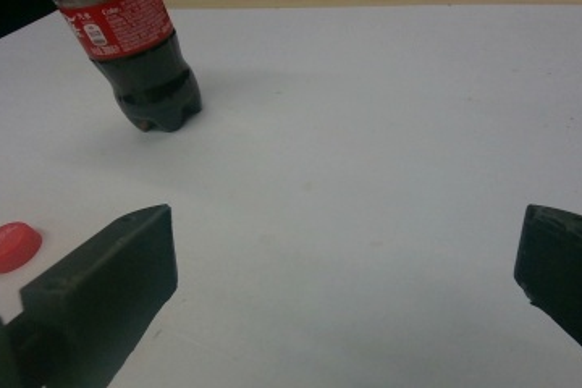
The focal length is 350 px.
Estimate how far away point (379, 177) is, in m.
0.212
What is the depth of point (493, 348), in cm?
14.0
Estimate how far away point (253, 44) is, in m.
0.366
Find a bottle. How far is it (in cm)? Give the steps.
Pixel: (139, 65)
Opposite edges: (102, 73), (173, 29)
Span in pixels = sqrt((173 - 102)^2 + (73 - 29)^2) = 84 px
True span: about 5.8 cm
Depth = focal length * true span / span in pixels = 350 * 5.8 / 84 = 24.2 cm
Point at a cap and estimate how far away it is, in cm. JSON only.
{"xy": [7, 246], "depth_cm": 20.2}
